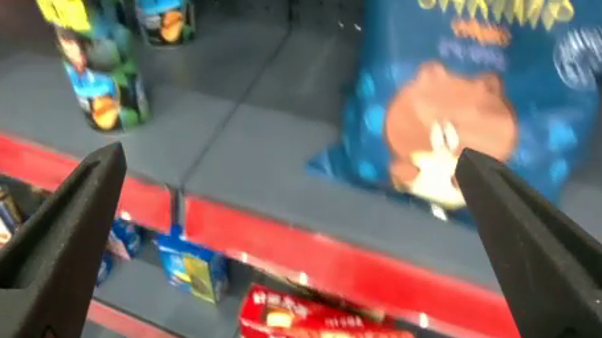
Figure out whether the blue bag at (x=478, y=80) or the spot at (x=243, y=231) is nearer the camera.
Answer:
In the depth comparison of the spot at (x=243, y=231) and the blue bag at (x=478, y=80), the closer one is the blue bag at (x=478, y=80).
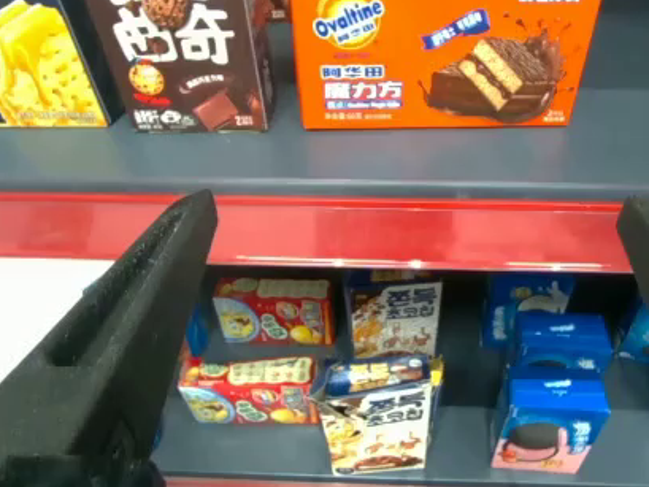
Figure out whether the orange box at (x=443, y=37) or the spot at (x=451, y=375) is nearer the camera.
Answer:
In the depth comparison of the spot at (x=451, y=375) and the orange box at (x=443, y=37), the closer one is the orange box at (x=443, y=37).
